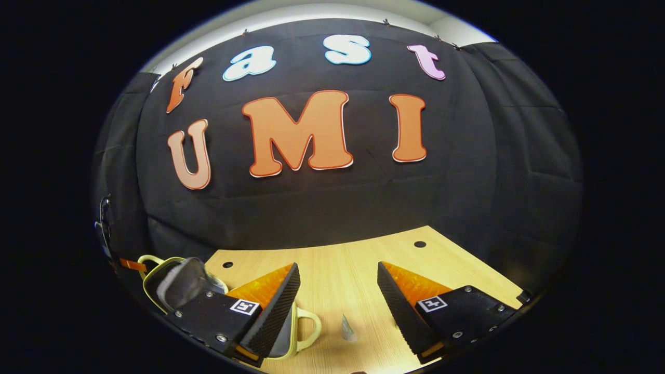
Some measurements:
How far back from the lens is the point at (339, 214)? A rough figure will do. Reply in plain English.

I'd estimate 66 centimeters.

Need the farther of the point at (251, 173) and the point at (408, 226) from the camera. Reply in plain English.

The point at (408, 226) is farther.

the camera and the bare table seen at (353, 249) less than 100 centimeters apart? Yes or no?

Yes.

